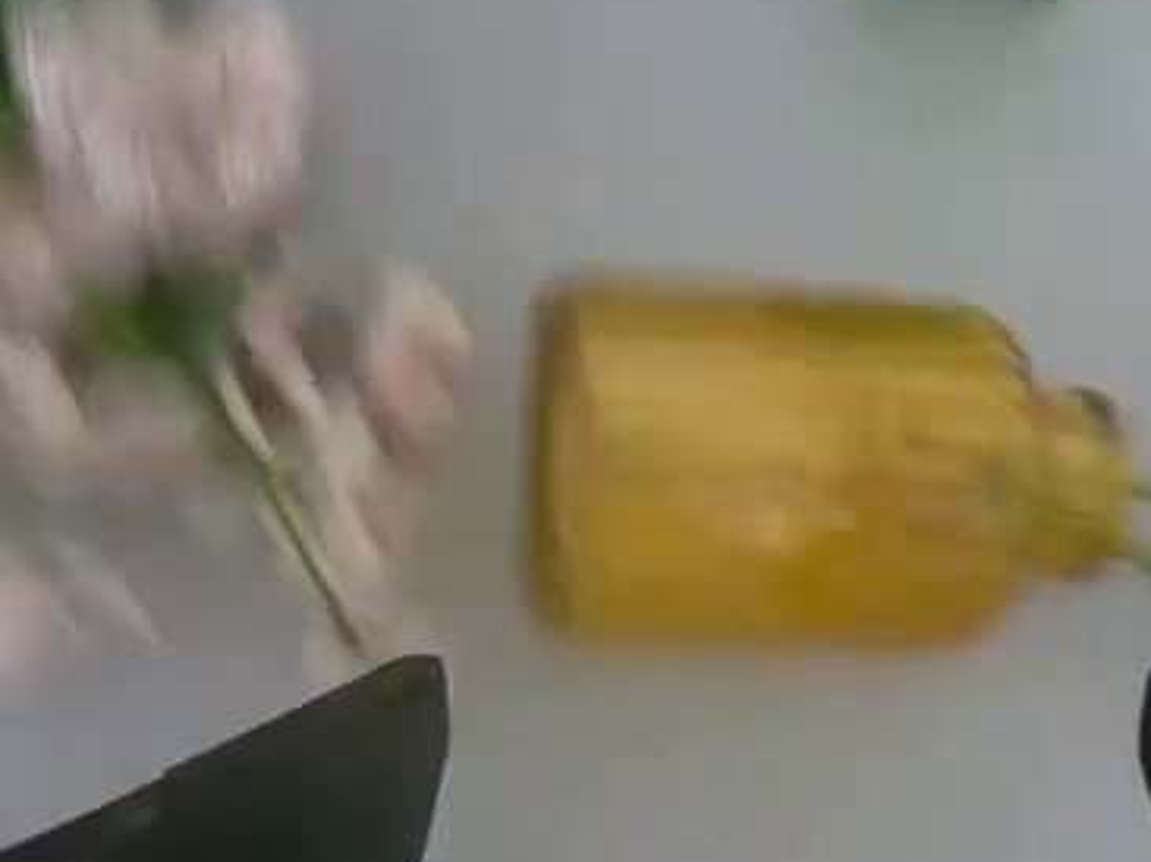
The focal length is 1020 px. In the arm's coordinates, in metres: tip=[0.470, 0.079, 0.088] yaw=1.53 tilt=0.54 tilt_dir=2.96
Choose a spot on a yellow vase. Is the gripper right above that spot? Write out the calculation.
Yellow vase: at (797, 467)
Spot straight below the gripper: (727, 698)
Error right in the image ≈ 0.005 m
Error up in the image ≈ 0.033 m
Image right, in the arm's axes = (cos(yaw), sin(yaw)) = (cos(1.53), sin(1.53)) = (0.041, 0.999)
Image up, in the arm's axes = (-sin(yaw), cos(yaw)) = (-0.999, 0.041)
Move = error right · image right + error up · image up = 0.005 · (0.041, 0.999) + 0.033 · (-0.999, 0.041) = (-0.033, 0.006) m
Goal = tip + move = (0.470, 0.079) + (-0.033, 0.006) = (0.437, 0.085) m
Distance to move = √((-0.033)² + 0.006²) = 0.034 m
Lined up (within 0.02 m)? 0.034 ≥ 0.02, so no
